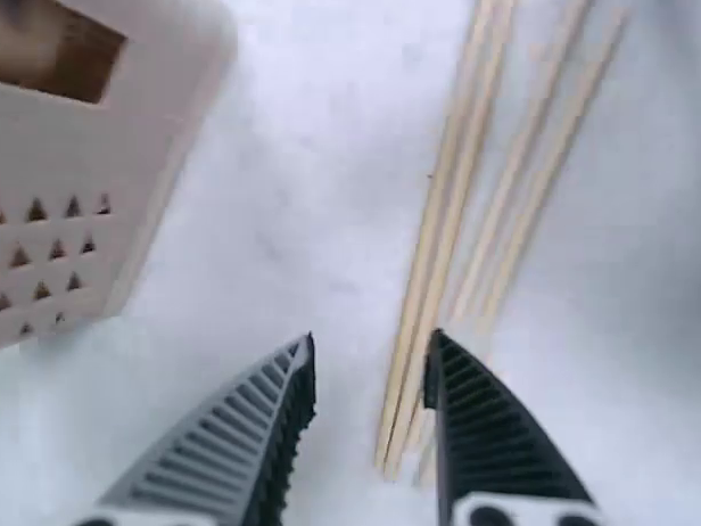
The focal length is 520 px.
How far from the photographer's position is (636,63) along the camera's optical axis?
0.174m

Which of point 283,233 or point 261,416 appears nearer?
point 261,416

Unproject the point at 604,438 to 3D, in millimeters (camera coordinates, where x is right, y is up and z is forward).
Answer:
(95, -65, 198)

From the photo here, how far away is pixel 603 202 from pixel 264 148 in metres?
0.124

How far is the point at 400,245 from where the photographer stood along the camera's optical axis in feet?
0.644

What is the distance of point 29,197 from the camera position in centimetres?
14.1

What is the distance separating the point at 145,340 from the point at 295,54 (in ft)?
0.438

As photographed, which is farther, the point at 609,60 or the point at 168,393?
the point at 168,393

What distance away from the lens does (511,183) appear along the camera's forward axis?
0.185 metres

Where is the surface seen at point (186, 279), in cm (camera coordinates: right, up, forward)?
(-6.8, -0.7, 21.3)

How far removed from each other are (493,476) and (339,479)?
14.5 centimetres

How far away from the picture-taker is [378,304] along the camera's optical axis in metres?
0.202

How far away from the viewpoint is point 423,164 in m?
0.189

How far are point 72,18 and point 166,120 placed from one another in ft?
0.199

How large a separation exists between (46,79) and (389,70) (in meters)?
0.110

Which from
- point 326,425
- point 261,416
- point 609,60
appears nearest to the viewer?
point 261,416

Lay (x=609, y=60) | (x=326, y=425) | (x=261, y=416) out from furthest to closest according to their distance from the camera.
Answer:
(x=326, y=425) → (x=609, y=60) → (x=261, y=416)

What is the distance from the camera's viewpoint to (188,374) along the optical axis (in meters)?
0.221

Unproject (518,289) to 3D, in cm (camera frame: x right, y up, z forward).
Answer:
(6.2, -1.0, 19.3)

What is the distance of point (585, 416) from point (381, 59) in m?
0.151

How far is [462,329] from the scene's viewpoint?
19.9cm

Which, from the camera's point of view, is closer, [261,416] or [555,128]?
[261,416]

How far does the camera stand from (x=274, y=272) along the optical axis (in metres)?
0.206
